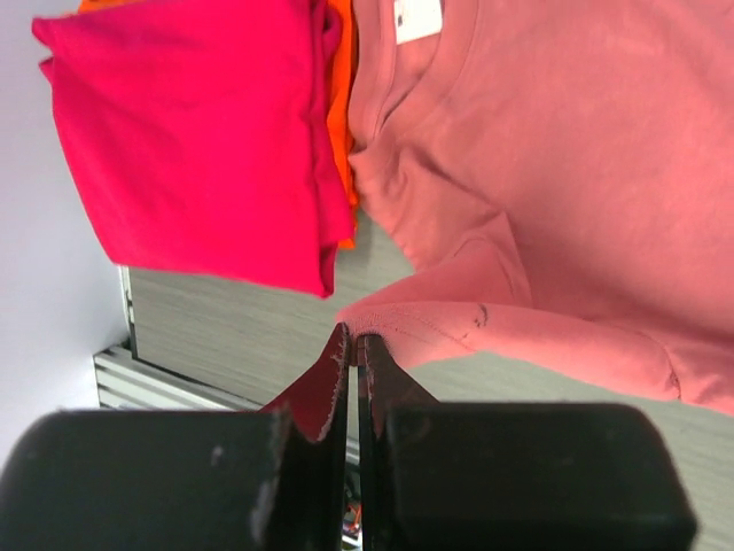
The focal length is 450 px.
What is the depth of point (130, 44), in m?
0.306
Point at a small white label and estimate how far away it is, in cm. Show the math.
Location: (419, 17)
Endpoints: (394, 22), (441, 19)
Apparent size = sqrt((441 - 394)^2 + (22 - 19)^2) = 47 px
Real size ≈ 3.1 cm
Distance = focal length * real size / apparent size = 450 * 3.1 / 47 = 29.7 cm
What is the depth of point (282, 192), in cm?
30.4
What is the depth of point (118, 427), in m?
0.033
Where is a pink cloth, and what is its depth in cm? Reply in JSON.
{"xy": [189, 102], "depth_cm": 31.2}
